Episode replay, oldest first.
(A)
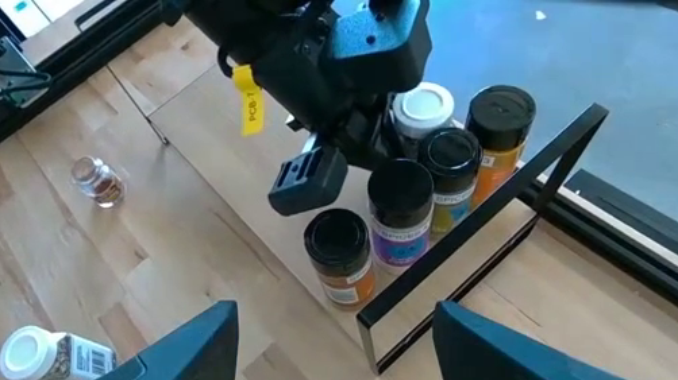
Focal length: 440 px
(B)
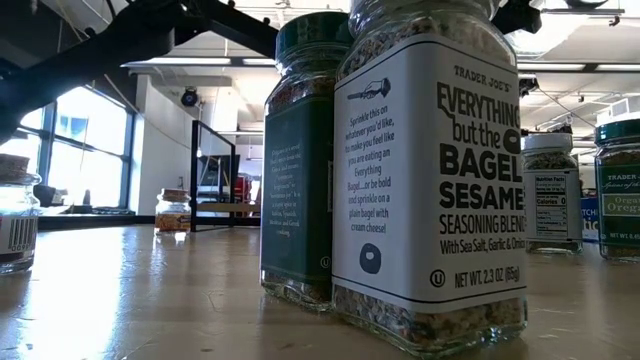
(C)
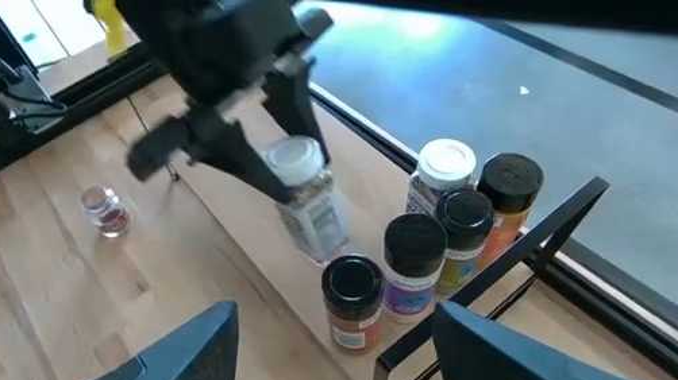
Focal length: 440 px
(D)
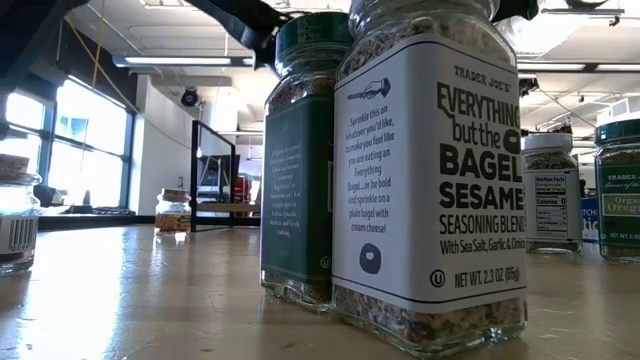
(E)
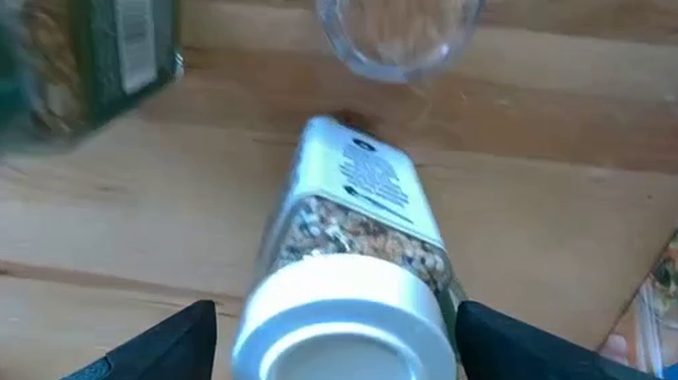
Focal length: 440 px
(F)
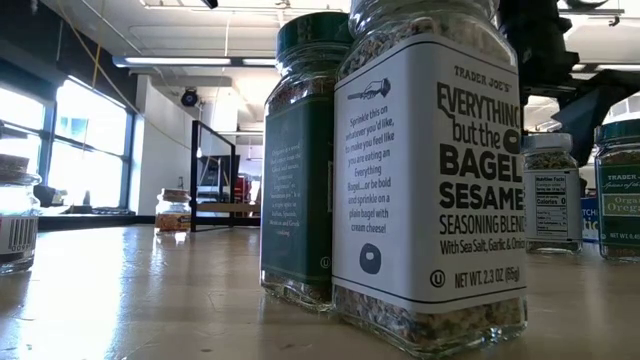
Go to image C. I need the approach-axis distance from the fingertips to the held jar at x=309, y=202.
222 millimeters.
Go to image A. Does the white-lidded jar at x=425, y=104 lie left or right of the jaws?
Right.
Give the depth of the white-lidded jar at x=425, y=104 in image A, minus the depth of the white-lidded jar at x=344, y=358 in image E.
246 millimeters.
